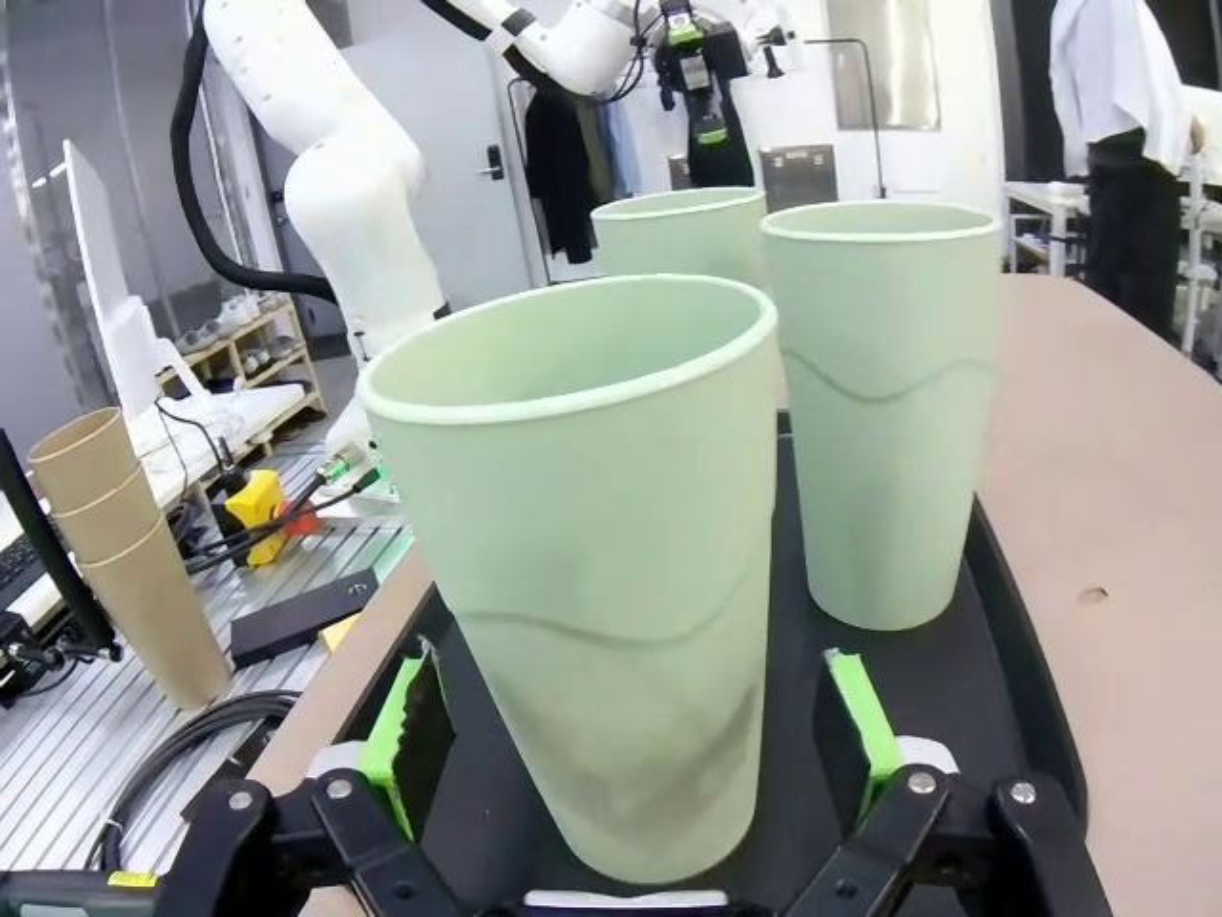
breadth of the cup at (583, 476) (centimetres) ... 7.0
measured depth of the tray at (965, 682) (centimetres) ... 23.0
the cup at (583, 476) depth from viewpoint (centimetres) ... 10.8
